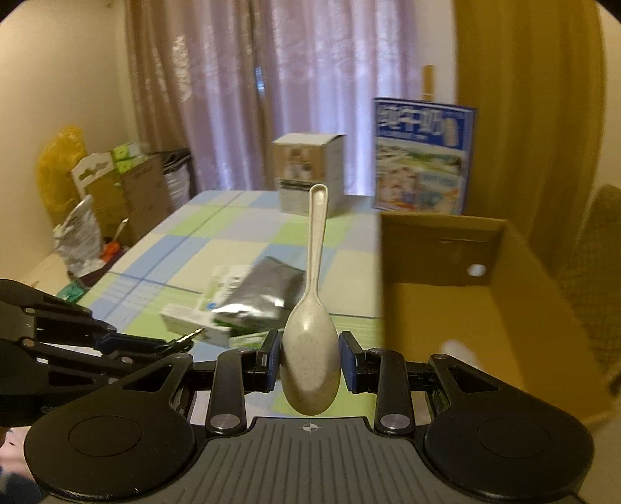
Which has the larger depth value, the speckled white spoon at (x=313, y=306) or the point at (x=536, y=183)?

the point at (x=536, y=183)

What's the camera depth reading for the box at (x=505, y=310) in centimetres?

36.8 cm

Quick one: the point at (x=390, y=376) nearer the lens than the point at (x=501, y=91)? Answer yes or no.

yes

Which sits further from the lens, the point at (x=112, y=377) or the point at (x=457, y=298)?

the point at (x=457, y=298)

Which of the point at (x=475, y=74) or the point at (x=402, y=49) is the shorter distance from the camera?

the point at (x=475, y=74)

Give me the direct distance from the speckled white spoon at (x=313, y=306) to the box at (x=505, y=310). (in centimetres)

37.8 cm

